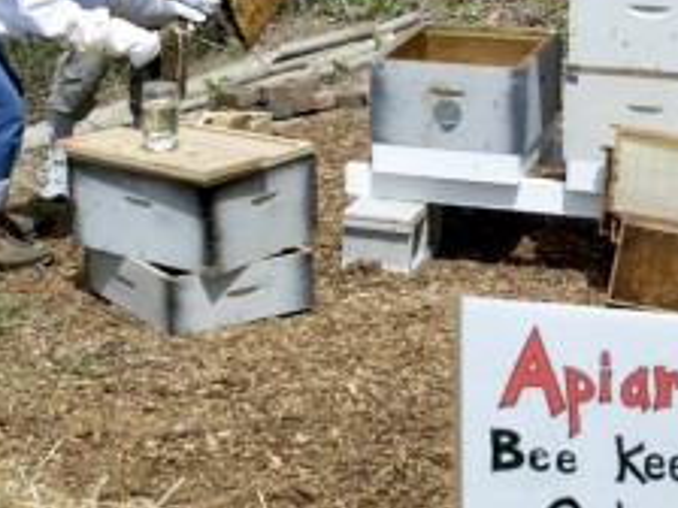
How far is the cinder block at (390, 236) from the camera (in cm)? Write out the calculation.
Edge pixels: (340, 232), (439, 232)
Actual span ≈ 31.2 cm
Span in pixels = 439 − 340 = 99 px
Focal length ≈ 1680 px
Depth = focal length × actual span / span in pixels = 1680 × 31.2 / 99 = 529.5 cm
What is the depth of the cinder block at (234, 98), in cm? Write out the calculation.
Edge pixels: (210, 98), (259, 98)
Actual span ≈ 20.9 cm
Span in pixels = 259 − 210 = 49 px
Depth = focal length × actual span / span in pixels = 1680 × 20.9 / 49 = 716.6 cm
